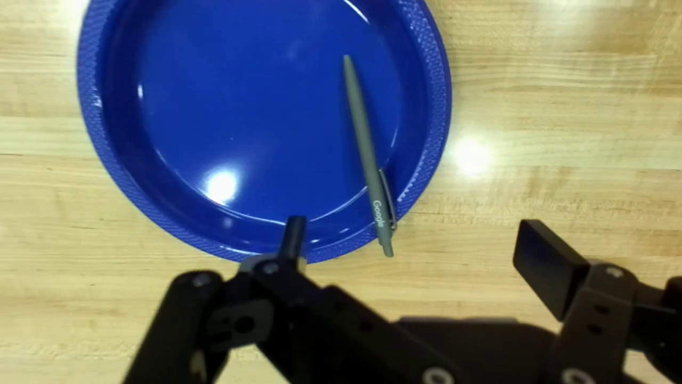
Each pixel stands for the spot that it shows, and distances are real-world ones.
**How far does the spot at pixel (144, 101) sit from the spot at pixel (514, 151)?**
approximately 10.0 inches

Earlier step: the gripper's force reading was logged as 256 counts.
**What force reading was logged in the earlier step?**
256 counts

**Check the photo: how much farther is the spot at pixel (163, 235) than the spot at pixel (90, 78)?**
approximately 3.2 inches

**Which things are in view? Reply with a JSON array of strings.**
["blue plate", "grey pen", "wooden surface", "black gripper"]

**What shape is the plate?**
Round

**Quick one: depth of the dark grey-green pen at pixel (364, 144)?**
approximately 10.2 inches

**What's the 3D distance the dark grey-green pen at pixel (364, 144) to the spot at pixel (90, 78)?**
approximately 6.5 inches

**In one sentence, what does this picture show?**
A robot gripper is positioned over a wooden surface where a pen rests on a blue plate, with one end over the rim.

